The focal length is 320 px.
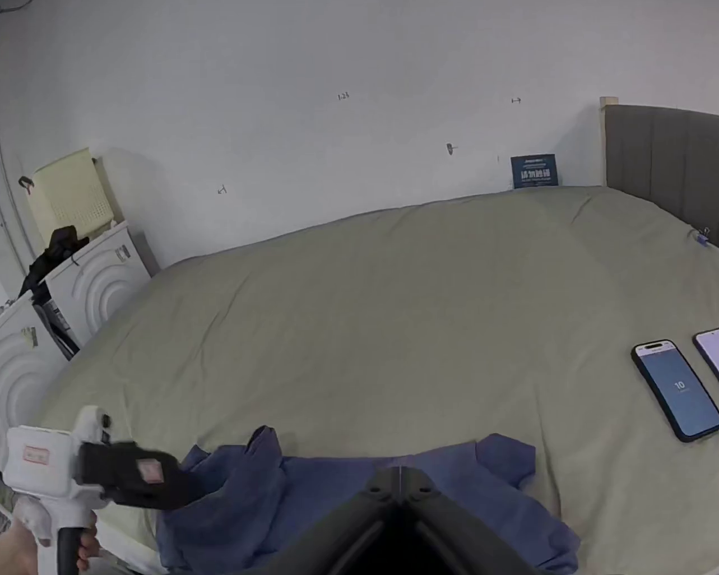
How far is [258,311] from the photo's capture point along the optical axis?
27.19 inches

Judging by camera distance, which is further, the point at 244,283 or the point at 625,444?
the point at 244,283

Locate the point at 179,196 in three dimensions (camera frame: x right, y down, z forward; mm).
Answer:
(-888, -463, 1394)

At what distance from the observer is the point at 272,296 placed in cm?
74.1

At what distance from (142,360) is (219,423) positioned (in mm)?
431

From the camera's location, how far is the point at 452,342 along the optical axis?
426 millimetres

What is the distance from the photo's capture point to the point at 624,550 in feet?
0.433

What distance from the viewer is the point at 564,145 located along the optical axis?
966 millimetres

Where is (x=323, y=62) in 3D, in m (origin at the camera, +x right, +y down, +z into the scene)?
(-0.160, -0.838, 1.011)

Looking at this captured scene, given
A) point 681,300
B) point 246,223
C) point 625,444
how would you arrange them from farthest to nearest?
1. point 246,223
2. point 681,300
3. point 625,444

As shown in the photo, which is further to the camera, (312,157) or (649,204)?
(312,157)

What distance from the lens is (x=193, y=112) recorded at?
1171mm

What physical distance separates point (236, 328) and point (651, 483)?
2.371ft

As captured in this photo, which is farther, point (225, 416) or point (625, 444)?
point (225, 416)

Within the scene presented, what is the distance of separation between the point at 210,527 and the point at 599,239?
794 millimetres

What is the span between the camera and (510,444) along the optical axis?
247 mm

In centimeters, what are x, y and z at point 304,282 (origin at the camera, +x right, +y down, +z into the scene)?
(-13.1, -1.4, 75.6)

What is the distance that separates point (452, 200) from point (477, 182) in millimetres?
146

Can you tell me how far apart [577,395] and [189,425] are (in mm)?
544

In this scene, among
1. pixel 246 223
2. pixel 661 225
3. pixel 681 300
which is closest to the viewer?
pixel 681 300

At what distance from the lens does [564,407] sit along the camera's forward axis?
279 mm

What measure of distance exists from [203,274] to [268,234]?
1.231ft

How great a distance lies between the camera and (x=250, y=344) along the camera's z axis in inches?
22.62
